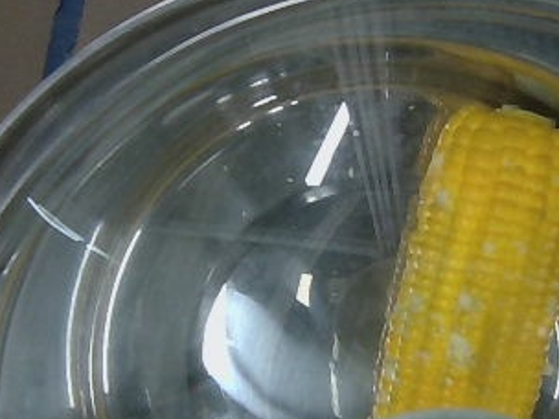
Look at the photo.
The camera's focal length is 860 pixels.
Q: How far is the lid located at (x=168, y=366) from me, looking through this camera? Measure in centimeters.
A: 27
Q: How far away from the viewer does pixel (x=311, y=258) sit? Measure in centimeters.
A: 28
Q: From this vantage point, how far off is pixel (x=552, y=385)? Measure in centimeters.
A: 28
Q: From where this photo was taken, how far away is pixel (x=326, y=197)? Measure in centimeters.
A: 27
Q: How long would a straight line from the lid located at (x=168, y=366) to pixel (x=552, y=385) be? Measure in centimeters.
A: 13
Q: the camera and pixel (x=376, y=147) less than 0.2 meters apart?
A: no
